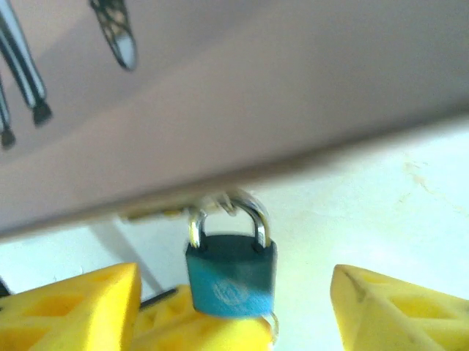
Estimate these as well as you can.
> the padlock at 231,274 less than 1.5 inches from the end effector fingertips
Yes
